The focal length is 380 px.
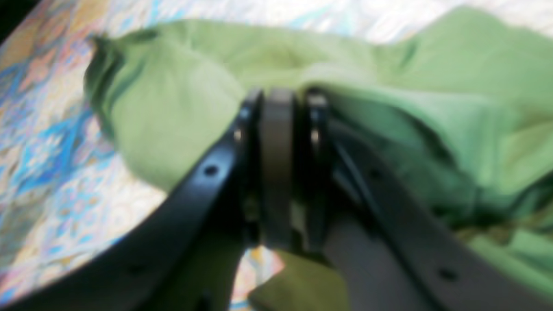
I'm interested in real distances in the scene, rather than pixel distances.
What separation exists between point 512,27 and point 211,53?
10.90 inches

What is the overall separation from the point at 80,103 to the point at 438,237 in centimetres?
51.5

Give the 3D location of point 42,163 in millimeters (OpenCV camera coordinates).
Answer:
(-287, 9, 471)

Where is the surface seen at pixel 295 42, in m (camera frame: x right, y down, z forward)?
(0.018, -0.106, 0.347)

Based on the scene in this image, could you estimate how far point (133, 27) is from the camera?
0.51 m

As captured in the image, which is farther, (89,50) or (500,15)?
(89,50)

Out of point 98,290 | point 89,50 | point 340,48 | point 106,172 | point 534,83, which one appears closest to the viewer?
point 98,290

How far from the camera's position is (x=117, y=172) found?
0.40 metres

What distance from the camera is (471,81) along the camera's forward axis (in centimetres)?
25.6

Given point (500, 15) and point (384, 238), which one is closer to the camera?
point (384, 238)

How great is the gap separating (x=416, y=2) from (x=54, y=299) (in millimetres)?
326

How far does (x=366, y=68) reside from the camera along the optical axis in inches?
11.80

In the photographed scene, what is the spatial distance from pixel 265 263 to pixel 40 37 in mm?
610

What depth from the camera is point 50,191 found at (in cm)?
43.8

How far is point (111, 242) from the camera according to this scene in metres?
0.36

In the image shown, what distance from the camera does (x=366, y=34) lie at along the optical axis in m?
0.32

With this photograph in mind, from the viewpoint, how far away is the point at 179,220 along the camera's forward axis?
7.1 centimetres

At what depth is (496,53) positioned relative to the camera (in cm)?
25.5

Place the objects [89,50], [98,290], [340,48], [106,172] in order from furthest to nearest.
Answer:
1. [89,50]
2. [106,172]
3. [340,48]
4. [98,290]

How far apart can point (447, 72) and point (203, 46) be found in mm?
254

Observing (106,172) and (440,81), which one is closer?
(440,81)

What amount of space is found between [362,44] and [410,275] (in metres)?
0.28

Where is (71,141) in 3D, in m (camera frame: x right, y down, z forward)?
(-0.247, -0.018, 0.462)
